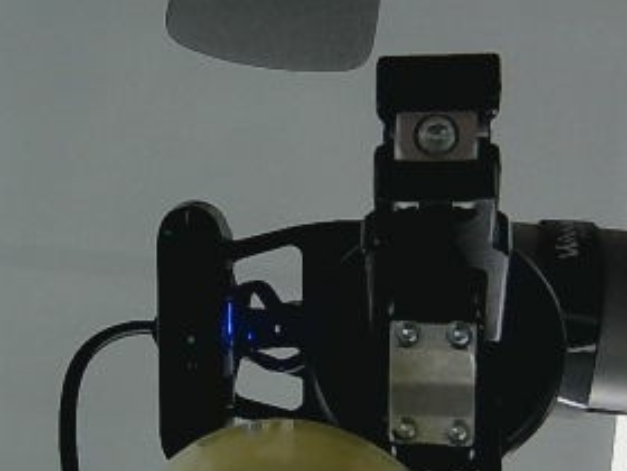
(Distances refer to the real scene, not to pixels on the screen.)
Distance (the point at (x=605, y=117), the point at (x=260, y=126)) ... 3 feet.
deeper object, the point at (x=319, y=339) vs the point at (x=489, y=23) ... The point at (x=489, y=23).
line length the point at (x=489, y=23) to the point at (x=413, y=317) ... 8 feet.
